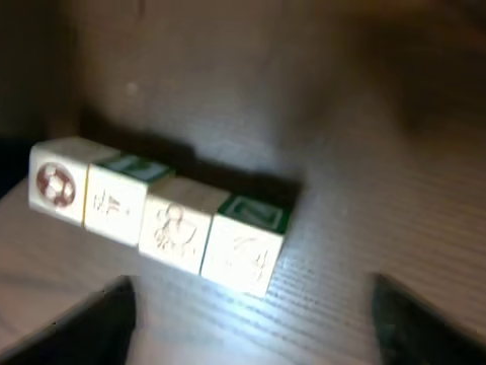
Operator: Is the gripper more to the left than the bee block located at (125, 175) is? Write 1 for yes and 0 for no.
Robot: 0
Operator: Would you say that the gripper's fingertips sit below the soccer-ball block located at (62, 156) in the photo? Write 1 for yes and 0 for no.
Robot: 1
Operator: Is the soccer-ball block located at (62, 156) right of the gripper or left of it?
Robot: left
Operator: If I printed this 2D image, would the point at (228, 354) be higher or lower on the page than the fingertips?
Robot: lower
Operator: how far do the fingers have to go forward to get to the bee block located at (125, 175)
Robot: around 5.6 centimetres
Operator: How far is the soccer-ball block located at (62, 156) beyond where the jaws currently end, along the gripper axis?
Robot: around 6.3 centimetres
